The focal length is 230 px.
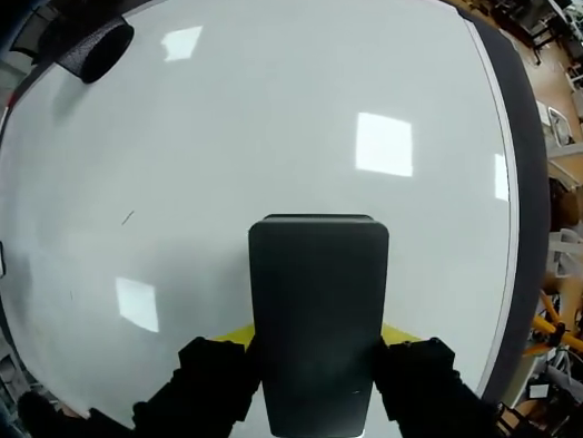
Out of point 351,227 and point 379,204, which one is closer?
point 351,227

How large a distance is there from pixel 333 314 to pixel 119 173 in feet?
0.62

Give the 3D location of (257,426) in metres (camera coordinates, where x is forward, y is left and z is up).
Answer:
(0.150, 0.037, -0.186)

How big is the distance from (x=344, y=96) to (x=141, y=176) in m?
0.16

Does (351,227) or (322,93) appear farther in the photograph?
(322,93)

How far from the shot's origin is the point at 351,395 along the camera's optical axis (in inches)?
3.06

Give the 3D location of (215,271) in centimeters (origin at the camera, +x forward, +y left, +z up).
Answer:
(15.1, 5.2, -3.5)

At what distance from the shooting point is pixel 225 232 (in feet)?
0.49

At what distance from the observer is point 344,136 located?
0.492ft

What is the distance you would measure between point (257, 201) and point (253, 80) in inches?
3.60

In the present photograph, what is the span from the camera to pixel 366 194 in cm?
14.9

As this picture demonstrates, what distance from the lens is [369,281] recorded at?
7.8 centimetres

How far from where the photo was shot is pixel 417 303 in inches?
5.84

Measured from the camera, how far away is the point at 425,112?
14.9 cm

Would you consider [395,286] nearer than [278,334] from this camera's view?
No

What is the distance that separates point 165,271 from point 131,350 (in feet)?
0.32

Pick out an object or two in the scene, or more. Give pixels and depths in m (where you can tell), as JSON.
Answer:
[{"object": "whiteboard", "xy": [276, 115], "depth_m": 0.151}, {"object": "eraser", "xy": [319, 304], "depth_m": 0.079}, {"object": "cup", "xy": [94, 50]}]

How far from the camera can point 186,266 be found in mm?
151
